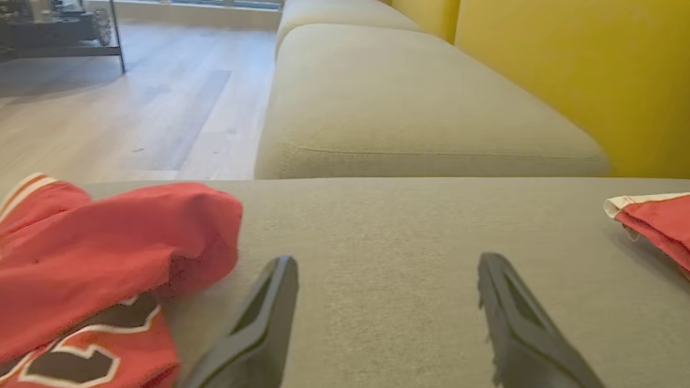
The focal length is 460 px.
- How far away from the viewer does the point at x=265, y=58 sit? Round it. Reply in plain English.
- I'd estimate 276 cm.
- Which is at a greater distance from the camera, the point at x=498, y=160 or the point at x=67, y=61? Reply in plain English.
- Farther: the point at x=67, y=61
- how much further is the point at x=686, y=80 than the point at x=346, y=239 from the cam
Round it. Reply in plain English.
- It's 28 cm deeper.
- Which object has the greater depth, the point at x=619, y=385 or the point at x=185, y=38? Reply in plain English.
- The point at x=185, y=38 is the more distant one.
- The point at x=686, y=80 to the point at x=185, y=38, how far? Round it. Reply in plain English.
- I get 307 cm.
